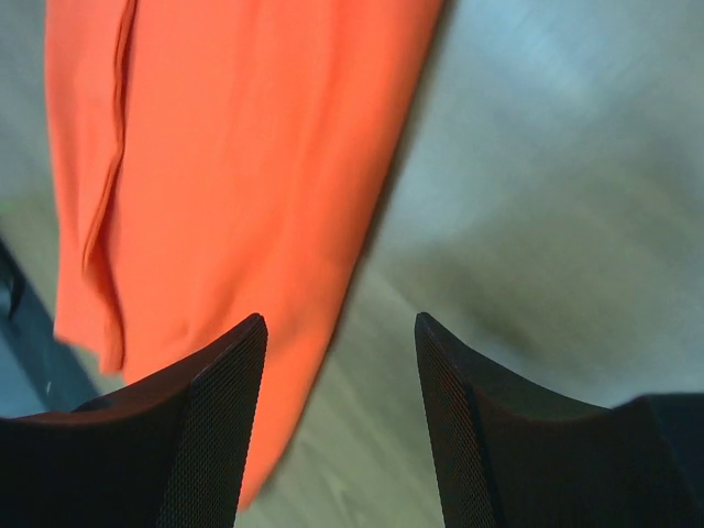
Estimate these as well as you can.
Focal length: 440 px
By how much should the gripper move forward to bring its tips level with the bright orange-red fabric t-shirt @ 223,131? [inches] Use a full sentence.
In the gripper's forward direction, the gap from the tips to the bright orange-red fabric t-shirt @ 223,131 measures 4.1 in.
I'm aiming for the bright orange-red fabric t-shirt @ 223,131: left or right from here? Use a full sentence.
With the gripper as reference, the bright orange-red fabric t-shirt @ 223,131 sits to the left.
